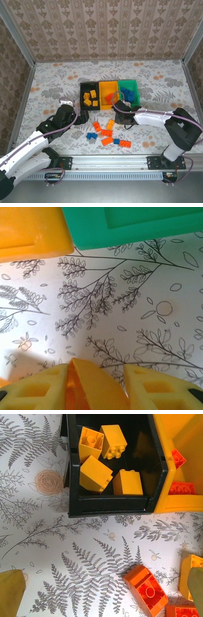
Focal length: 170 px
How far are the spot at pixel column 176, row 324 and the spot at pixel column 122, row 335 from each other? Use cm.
3.3
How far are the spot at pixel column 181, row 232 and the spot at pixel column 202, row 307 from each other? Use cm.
4.9
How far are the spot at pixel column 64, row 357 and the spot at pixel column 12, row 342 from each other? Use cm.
4.0
